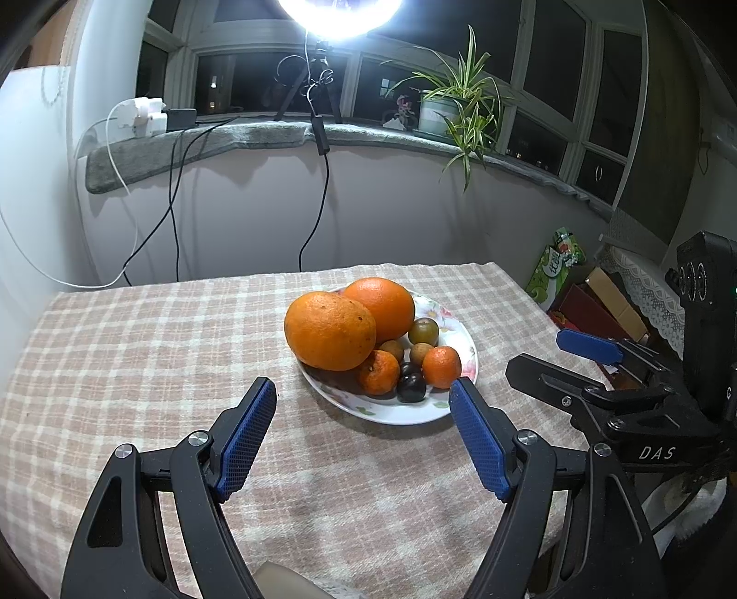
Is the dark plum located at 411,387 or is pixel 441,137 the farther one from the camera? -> Pixel 441,137.
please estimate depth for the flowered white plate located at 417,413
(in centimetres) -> 21.3 centimeters.
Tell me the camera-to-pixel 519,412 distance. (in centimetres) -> 24.8 centimeters.
